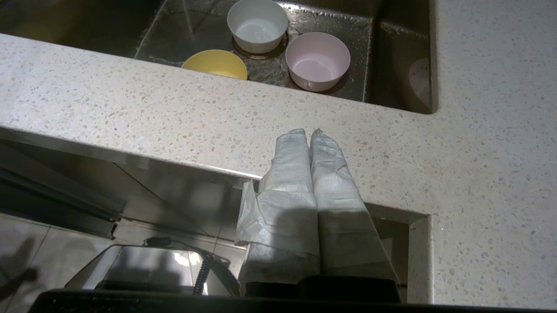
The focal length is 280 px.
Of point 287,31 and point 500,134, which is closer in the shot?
point 500,134

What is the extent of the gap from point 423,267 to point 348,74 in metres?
0.42

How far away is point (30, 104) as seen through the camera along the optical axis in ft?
0.86

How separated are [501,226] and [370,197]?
0.11 m

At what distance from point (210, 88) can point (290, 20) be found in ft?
1.43

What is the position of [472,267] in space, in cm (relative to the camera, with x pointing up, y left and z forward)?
(-8.5, -14.9, 21.6)

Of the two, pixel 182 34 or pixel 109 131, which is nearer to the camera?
pixel 109 131

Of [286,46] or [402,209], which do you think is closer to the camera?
[402,209]

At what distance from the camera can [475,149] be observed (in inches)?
10.11

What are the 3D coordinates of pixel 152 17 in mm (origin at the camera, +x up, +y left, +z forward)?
(309, 280, 618)

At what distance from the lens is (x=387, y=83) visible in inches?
17.55

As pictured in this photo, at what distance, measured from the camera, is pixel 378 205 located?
23.6cm

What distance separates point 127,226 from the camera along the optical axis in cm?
102.8

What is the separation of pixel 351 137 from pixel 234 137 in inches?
4.19

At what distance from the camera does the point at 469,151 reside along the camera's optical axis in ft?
0.84

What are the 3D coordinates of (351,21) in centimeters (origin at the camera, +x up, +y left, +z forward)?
(30.6, -16.1, 62.9)

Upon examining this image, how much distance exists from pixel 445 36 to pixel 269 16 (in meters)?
0.40

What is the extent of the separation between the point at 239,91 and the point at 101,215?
89.2 centimetres

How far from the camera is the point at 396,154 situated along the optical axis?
0.830 feet

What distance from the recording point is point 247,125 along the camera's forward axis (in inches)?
10.24

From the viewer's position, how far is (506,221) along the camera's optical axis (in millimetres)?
231
